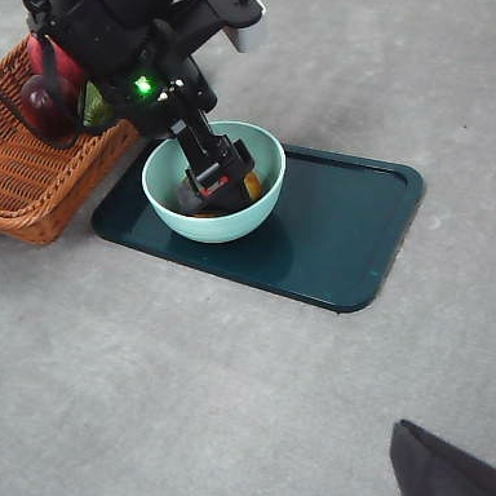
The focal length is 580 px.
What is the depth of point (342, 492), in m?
0.365
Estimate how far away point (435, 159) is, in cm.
51.8
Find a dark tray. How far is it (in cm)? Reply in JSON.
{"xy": [326, 247], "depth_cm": 47.7}
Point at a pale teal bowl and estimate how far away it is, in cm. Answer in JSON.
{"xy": [164, 167], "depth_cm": 50.6}
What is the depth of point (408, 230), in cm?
47.7
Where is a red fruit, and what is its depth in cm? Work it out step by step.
Position in the image: (53, 120)
Edges: (21, 107), (76, 107)
Size in the image = 76 - 21 = 55 px
True size ≈ 5.5 cm
Depth = focal length * true size / size in the image = 580 * 5.5 / 55 = 58.0 cm
